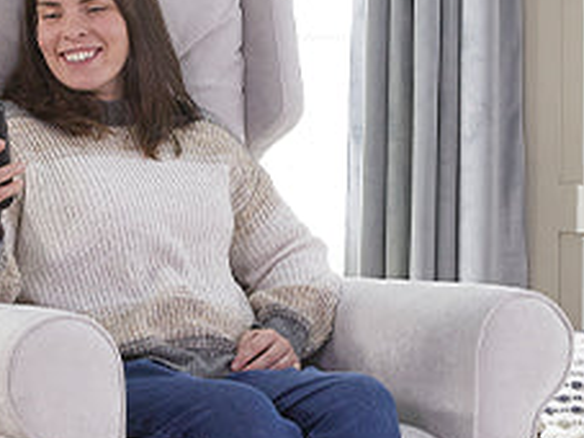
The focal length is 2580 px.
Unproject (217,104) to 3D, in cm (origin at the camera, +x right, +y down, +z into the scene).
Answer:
(-10, -16, 364)

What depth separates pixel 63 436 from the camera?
112 inches

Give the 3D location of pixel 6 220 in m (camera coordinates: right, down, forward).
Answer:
(-0.36, 0.00, 3.26)

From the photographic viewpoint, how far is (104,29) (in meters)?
3.43

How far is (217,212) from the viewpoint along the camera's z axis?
342 centimetres

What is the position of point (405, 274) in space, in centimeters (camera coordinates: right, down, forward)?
(22, 11, 510)

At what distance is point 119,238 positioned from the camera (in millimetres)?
3307

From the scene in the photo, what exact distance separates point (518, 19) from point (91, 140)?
181 centimetres

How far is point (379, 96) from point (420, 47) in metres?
0.14

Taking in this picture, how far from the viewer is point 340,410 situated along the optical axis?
3.01 meters

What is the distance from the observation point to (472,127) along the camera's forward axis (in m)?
5.01

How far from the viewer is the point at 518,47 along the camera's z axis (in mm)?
5042

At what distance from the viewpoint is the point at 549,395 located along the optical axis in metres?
3.19

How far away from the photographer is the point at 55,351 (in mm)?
2859
